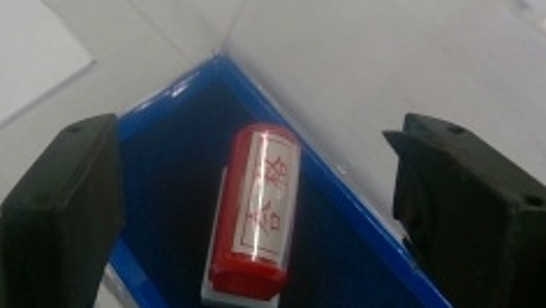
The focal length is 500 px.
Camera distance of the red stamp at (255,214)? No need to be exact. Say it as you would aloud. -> twelve centimetres
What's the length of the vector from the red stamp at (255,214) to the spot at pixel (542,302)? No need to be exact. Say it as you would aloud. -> six centimetres
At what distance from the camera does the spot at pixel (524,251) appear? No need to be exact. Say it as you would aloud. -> seven centimetres
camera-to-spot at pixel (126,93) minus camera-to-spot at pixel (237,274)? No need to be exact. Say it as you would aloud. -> nine centimetres
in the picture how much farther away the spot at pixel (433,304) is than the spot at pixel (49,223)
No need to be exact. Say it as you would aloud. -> eleven centimetres
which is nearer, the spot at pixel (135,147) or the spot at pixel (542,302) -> the spot at pixel (542,302)
